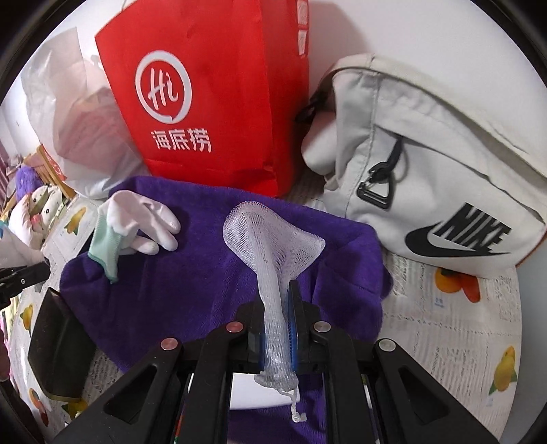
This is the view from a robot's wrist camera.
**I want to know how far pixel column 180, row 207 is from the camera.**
0.243 meters.

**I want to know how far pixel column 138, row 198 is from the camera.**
0.208 meters.

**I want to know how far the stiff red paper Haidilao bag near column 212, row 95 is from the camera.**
0.146 meters.

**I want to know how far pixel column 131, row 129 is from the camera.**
0.213 meters.

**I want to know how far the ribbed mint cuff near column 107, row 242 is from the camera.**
0.181 meters.

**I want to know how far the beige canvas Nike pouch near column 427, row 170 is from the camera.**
0.130 meters.

